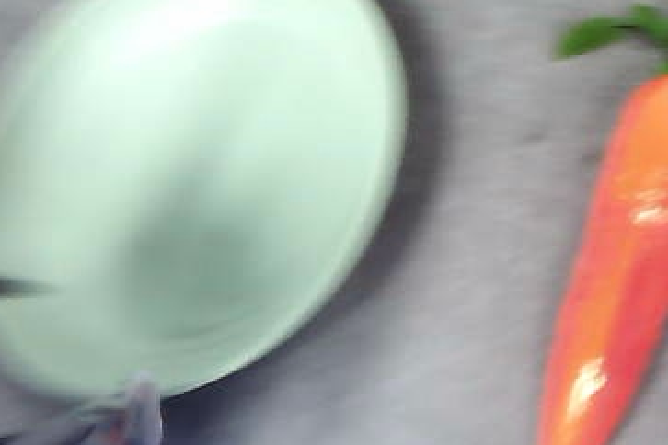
the carrot at x=648, y=273 left-right offset from the jaws:
6.3 centimetres right
the carrot at x=648, y=273 approach-axis distance ahead of gripper:
12.5 centimetres
